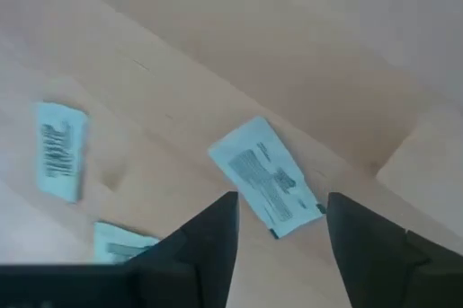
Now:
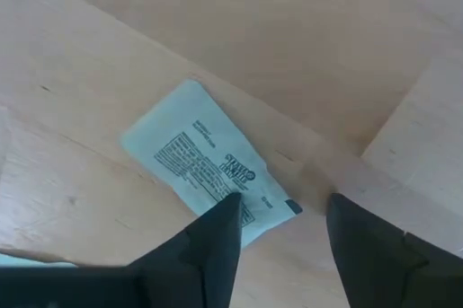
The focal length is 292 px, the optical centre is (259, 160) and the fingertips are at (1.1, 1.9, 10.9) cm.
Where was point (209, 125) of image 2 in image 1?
[268, 146]
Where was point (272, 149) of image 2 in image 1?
[309, 166]
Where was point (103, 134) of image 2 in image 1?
[196, 146]
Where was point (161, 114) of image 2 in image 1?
[238, 137]
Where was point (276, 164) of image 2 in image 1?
[311, 177]
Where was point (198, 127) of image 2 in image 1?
[260, 147]
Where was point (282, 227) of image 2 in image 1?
[311, 224]
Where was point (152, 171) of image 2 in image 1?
[225, 174]
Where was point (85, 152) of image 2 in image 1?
[184, 157]
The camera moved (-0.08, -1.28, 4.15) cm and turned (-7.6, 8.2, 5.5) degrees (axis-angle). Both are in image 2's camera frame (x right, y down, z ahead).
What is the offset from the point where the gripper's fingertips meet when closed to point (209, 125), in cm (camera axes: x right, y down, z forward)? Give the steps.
In image 1: (268, 146)
Lens distortion: small
Corrected for the turn = (268, 146) rotated by (7.6, -8.2, -5.5) degrees = (223, 108)
Shift in y = 108 - 125 = -17 px
Pixels from centre = 108 - 160 = -52 px
Depth = (focal length · move down - pixels from centre · move ahead) / shift = (292 · (-1.28) - (-52) · 4.15) / (-17) = (-373.76 - (-215.8)) / (-17) = -157.96 / (-17) = 9.3 cm
Right of the camera = (x - centre x) · depth / focal length = (209 - 259) · 9.3 / 292 = -1.6 cm
Down from the camera = (y - centre y) · depth / focal length = (125 - 160) · 9.3 / 292 = -1.1 cm
Offset = (right, down, depth) - fingertips = (-1.6, -1.1, 9.3) - (1.1, 1.9, 10.9) = (-2.7, -3.0, -1.6) cm
Would the fingertips close on that exact spot? no
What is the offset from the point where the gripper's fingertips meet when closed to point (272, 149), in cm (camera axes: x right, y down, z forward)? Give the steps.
In image 1: (309, 166)
Lens distortion: small
Corrected for the turn = (309, 166) rotated by (7.6, -8.2, -5.5) degrees = (265, 125)
Shift in y = 125 - 149 = -24 px
Pixels from centre = 125 - 160 = -35 px
Depth = (focal length · move down - pixels from centre · move ahead) / shift = (292 · (-1.28) - (-35) · 4.15) / (-24) = (-373.76 - (-145.25)) / (-24) = -228.51 / (-24) = 9.5 cm
Right of the camera = (x - centre x) · depth / focal length = (272 - 259) · 9.5 / 292 = 0.4 cm
Down from the camera = (y - centre y) · depth / focal length = (149 - 160) · 9.5 / 292 = -0.4 cm
Offset = (right, down, depth) - fingertips = (0.4, -0.4, 9.5) - (1.1, 1.9, 10.9) = (-0.7, -2.3, -1.4) cm
Would the fingertips close on that exact spot? no
